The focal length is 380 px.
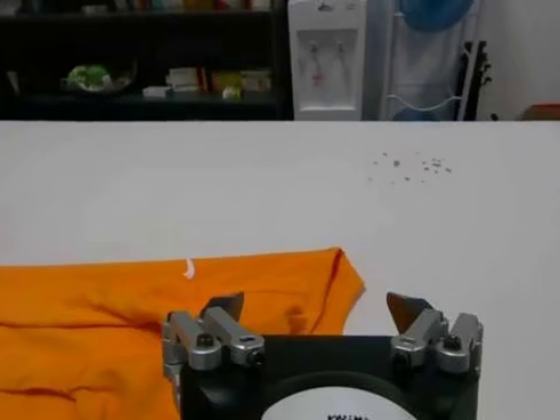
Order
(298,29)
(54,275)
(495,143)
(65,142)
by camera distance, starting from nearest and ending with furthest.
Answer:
(54,275) → (495,143) → (65,142) → (298,29)

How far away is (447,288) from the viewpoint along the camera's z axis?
349 mm

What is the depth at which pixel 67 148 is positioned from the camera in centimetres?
65.8

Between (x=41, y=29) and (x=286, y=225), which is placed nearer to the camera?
(x=286, y=225)

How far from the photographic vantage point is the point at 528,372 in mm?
275

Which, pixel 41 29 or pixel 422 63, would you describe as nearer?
pixel 422 63

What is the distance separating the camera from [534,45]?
5.480 feet

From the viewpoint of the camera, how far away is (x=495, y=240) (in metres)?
0.395

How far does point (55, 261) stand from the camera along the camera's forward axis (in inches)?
16.60

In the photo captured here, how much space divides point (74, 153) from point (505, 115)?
6.490 ft

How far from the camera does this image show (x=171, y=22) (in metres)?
1.918

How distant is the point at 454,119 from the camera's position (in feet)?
5.503

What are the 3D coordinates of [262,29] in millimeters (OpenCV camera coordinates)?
(-82, -884, 1851)

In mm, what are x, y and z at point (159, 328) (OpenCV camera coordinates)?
(-105, 103, 330)

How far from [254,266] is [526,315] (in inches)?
9.92

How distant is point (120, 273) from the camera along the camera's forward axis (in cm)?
38.7

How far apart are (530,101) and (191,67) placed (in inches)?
67.22

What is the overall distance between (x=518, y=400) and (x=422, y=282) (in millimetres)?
123

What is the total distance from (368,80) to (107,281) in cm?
176.1

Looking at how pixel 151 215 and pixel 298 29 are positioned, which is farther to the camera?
pixel 298 29

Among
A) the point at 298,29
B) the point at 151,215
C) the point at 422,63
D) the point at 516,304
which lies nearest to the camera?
the point at 516,304

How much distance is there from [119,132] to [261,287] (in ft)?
1.595

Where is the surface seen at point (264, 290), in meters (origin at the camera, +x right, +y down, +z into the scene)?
(-0.015, 0.075, 0.351)
